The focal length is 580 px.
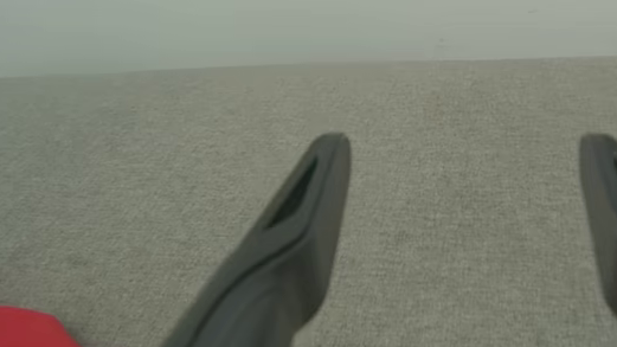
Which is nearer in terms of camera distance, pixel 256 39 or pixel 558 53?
pixel 558 53

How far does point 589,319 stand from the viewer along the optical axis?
0.832 feet

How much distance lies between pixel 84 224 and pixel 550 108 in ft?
1.039

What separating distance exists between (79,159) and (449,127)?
0.899 feet

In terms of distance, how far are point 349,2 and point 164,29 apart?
9.81 inches

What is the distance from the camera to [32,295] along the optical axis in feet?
1.219

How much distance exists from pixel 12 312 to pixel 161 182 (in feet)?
0.391

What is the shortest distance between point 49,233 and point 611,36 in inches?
21.67

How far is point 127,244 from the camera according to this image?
15.04 inches

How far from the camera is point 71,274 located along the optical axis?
1.232 feet

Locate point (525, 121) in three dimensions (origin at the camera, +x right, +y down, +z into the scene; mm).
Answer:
(150, -36, 386)

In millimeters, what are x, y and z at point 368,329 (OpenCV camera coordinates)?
(29, 74, 285)

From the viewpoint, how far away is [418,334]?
0.901 feet

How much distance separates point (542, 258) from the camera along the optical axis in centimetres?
28.6

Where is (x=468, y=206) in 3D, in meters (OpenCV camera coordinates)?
(0.092, 0.020, 0.330)

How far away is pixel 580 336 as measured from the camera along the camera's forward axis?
0.814 feet

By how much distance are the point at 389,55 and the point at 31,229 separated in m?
0.418

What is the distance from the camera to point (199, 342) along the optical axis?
73mm

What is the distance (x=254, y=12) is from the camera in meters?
0.721
